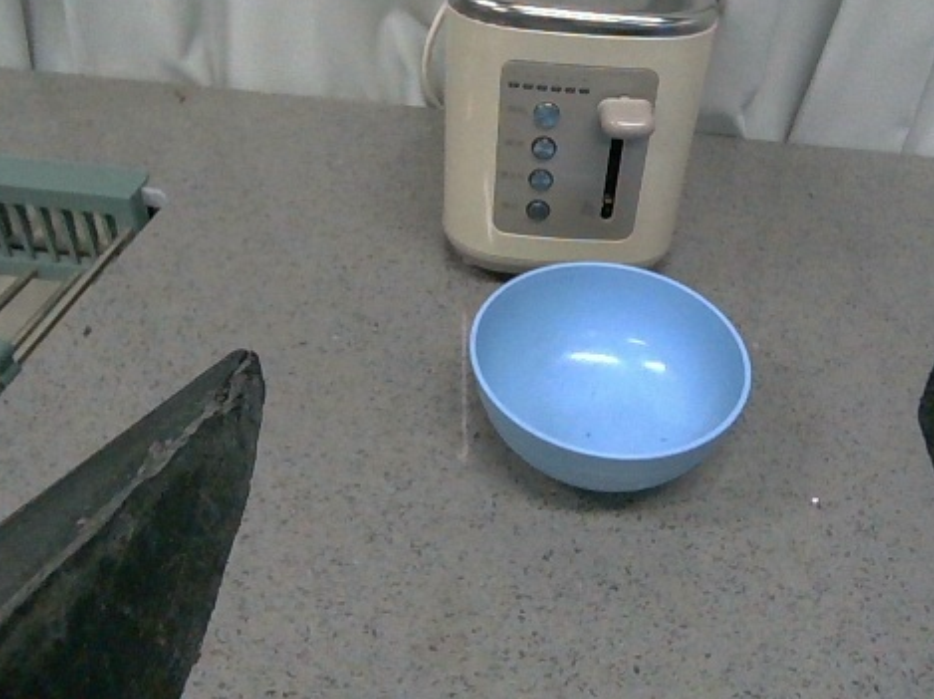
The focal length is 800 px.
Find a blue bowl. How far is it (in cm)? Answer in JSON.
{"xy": [612, 371], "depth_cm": 43.8}
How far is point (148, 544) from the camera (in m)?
0.073
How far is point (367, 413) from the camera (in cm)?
41.0
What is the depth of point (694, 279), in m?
0.528
